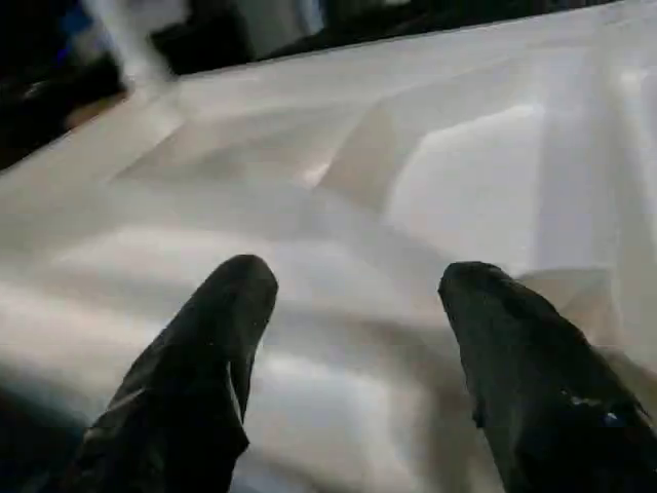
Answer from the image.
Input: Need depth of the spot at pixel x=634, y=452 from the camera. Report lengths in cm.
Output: Approx. 5.1 cm.
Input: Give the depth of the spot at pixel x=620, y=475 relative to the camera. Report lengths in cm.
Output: Approx. 5.0 cm.
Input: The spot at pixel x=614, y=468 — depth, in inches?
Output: Approx. 2.0 in.
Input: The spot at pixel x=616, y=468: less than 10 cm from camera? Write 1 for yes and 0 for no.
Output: 1
